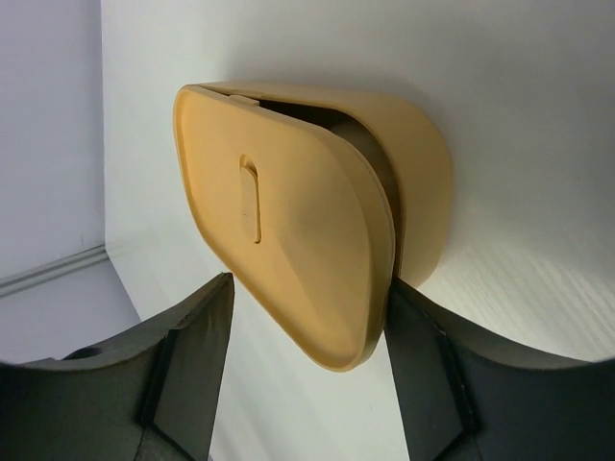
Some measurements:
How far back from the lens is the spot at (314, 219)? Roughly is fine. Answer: Close to 0.14 m.
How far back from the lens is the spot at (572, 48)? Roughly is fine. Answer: Close to 0.12 m.
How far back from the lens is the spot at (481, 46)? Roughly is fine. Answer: Close to 0.14 m.
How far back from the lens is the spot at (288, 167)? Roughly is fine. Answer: Close to 0.15 m.
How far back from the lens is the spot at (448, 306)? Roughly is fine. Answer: Close to 0.19 m.
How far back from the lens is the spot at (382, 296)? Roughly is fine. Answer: Close to 0.13 m.
